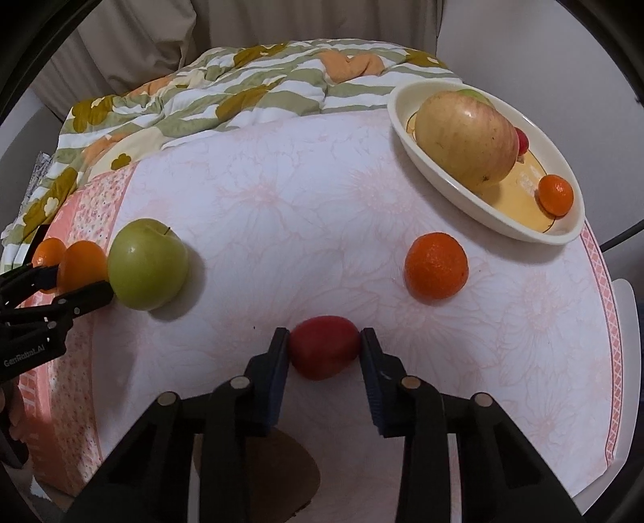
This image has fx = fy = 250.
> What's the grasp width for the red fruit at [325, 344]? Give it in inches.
Approx. 1.3 in.
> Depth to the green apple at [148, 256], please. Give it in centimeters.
Approx. 10.4 cm.
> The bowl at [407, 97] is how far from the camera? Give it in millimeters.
Approx. 170 mm.
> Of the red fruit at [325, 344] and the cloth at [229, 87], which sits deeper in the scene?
The cloth.
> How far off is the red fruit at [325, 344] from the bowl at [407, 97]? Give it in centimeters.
Approx. 21.4 cm.
